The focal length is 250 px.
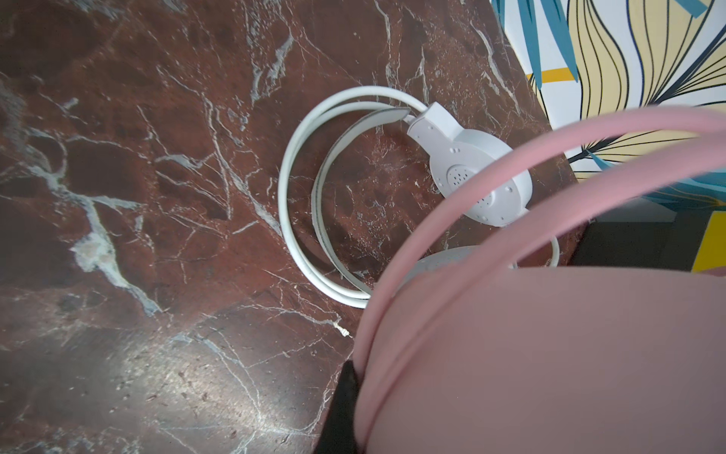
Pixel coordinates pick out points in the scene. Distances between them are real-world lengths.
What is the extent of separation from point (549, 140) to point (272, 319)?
0.230 m

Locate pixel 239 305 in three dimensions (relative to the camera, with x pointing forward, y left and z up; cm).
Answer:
(21.5, 10.4, -6.2)

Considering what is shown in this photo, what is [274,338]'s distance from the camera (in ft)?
0.752

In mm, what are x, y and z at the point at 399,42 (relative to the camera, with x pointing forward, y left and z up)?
(267, -38, 180)

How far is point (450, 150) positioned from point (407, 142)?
0.184ft

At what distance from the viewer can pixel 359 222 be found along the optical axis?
10.19 inches

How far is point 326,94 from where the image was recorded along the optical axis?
0.778 feet

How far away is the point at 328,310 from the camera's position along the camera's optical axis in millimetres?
250

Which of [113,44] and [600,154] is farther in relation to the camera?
[600,154]

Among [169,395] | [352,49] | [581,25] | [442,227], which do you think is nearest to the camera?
[442,227]

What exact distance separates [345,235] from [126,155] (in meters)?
0.176

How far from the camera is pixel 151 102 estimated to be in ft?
0.601

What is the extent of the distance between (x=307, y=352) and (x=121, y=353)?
0.138 m

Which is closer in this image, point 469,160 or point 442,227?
point 442,227

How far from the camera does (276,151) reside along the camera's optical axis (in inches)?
8.69

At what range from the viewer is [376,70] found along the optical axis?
0.844 ft

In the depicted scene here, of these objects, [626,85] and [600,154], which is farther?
[600,154]

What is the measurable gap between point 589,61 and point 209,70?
1.446 ft

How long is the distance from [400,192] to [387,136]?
56mm

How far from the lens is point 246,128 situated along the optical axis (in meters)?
0.210

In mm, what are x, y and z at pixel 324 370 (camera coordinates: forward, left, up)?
(252, 37, -133)

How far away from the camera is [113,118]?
175 millimetres

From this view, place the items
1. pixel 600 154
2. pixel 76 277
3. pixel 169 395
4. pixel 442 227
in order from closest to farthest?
pixel 442 227, pixel 76 277, pixel 169 395, pixel 600 154
